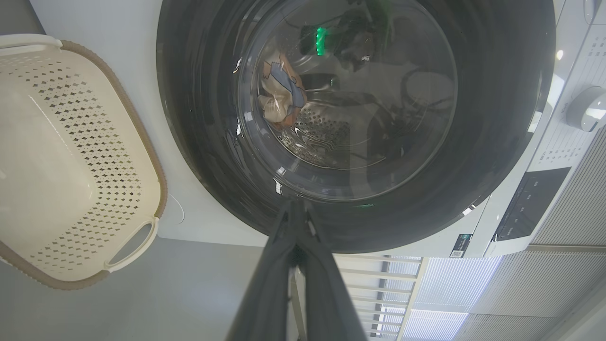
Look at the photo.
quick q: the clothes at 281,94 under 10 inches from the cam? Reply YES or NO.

NO

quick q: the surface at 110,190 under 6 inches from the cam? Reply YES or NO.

NO

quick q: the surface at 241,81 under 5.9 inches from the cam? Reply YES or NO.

NO

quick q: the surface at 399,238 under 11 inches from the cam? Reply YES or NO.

NO

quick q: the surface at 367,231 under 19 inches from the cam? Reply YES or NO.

YES

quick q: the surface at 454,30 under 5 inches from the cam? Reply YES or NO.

NO

